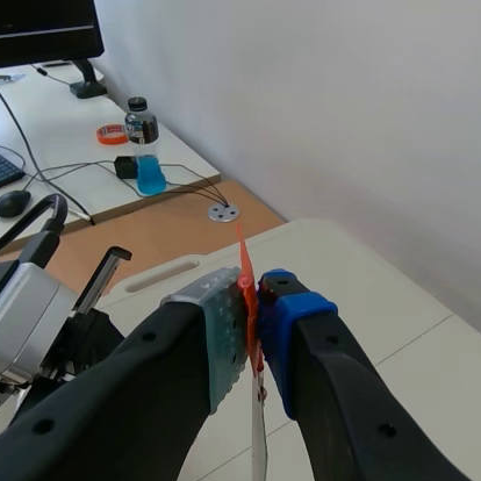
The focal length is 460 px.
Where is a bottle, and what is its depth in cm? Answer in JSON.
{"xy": [143, 133], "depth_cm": 99.4}
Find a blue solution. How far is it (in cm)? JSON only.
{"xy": [150, 179], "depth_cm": 108.7}
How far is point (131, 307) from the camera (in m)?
0.56
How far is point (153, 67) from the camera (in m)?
1.31
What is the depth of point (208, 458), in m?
0.43
